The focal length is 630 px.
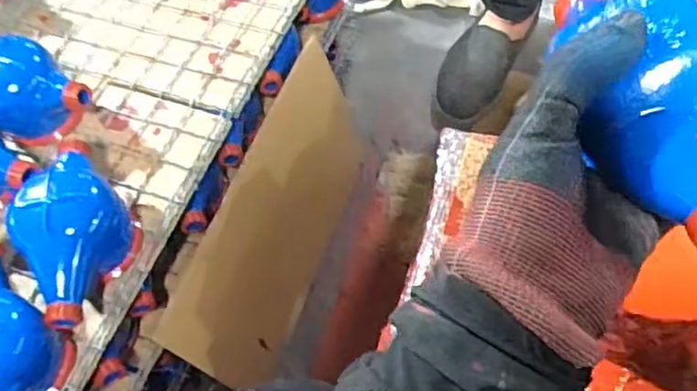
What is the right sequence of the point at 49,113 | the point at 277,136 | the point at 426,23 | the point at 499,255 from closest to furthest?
the point at 499,255, the point at 49,113, the point at 277,136, the point at 426,23

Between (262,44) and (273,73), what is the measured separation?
0.034 m

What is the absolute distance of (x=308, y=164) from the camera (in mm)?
770

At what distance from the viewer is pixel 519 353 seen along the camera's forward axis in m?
0.224

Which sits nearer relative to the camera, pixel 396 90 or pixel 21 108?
pixel 21 108

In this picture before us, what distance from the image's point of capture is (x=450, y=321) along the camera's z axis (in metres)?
0.231

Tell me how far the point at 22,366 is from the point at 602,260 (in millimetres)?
430

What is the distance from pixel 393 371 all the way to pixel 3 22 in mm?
695

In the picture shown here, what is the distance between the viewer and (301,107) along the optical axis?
73.2 centimetres

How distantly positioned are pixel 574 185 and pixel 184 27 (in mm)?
565

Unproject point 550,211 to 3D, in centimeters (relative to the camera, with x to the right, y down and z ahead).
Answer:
(7.6, 0.6, 23.1)

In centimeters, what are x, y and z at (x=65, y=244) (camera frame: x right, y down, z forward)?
(-21.6, 3.9, 51.3)

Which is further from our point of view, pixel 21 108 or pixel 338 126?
pixel 338 126

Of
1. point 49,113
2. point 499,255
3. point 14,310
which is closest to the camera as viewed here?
point 499,255

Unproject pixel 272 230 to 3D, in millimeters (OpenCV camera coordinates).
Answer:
(-84, 40, 731)

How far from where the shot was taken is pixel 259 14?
0.706m

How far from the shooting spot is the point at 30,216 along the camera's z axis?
1.704 feet

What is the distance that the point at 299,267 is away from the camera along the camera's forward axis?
81.8cm

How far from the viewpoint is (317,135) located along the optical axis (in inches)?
30.41

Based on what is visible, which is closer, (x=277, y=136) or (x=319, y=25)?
(x=277, y=136)

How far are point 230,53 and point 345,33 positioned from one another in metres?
0.416

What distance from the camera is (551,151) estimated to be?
0.763 feet

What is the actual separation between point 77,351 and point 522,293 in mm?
441
